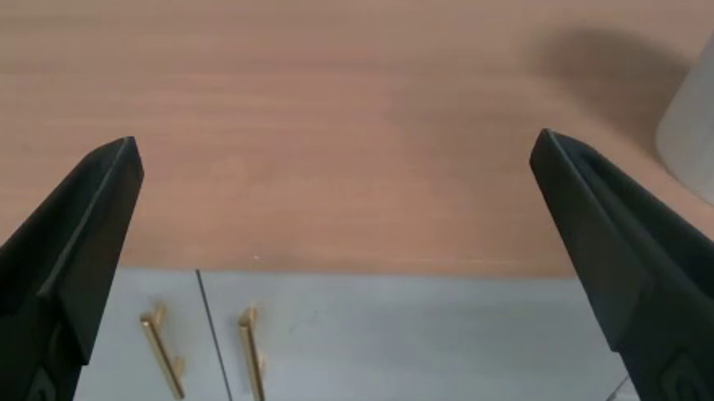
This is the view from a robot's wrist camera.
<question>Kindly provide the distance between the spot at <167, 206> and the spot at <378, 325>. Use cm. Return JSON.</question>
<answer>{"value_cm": 20.8}</answer>
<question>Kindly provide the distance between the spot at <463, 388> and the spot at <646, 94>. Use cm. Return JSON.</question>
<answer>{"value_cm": 35.7}</answer>
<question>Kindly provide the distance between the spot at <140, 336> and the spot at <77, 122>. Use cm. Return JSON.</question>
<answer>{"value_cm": 21.1}</answer>
